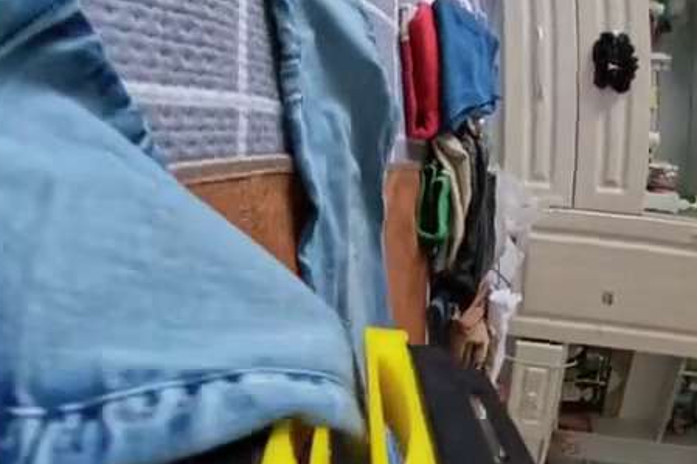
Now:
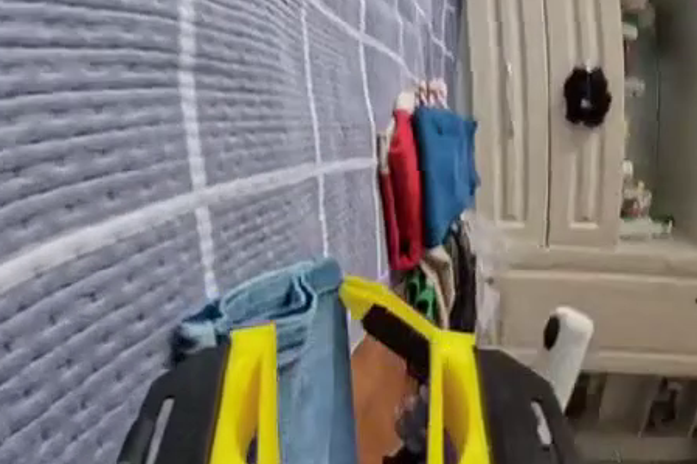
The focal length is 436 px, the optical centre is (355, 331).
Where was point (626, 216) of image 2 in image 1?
[652, 188]
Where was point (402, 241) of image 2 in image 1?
[419, 112]
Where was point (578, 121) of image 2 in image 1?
[605, 86]
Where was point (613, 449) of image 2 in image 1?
[629, 453]
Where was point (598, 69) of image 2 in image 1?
[624, 34]
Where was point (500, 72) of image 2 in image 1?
[532, 38]
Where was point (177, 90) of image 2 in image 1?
out of view
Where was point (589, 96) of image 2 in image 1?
[615, 60]
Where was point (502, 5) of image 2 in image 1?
out of view
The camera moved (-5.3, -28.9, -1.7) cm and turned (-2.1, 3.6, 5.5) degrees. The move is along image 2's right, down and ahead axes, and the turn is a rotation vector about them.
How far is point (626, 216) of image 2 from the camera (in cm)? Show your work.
Same point in image 1: (652, 188)
Lens distortion: too large to triangulate
Depth ≈ 160.9 cm
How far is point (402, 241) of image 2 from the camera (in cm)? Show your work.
Same point in image 1: (419, 112)
Lens distortion: too large to triangulate
Depth ≈ 75.2 cm
